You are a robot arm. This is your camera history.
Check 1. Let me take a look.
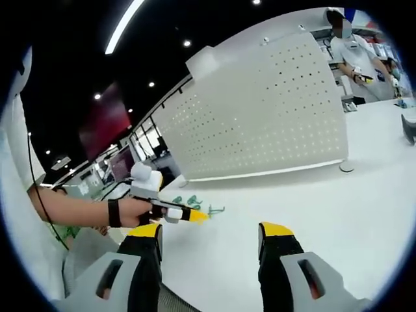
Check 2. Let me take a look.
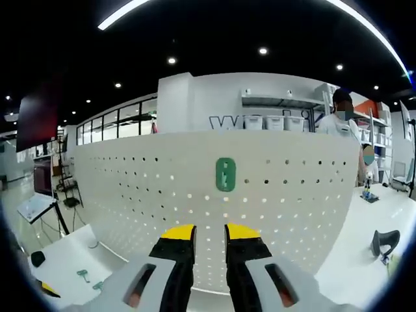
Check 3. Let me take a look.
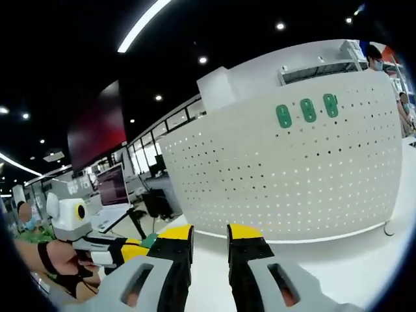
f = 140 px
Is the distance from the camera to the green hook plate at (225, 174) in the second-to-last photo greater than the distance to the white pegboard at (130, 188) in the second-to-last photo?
nope
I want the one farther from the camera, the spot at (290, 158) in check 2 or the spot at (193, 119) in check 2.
the spot at (193, 119) in check 2
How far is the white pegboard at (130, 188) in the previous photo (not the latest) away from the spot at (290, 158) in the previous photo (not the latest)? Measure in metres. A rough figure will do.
0.26m
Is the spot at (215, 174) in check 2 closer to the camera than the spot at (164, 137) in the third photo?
yep
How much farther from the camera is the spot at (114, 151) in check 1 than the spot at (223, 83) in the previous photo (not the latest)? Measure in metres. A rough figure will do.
2.35m
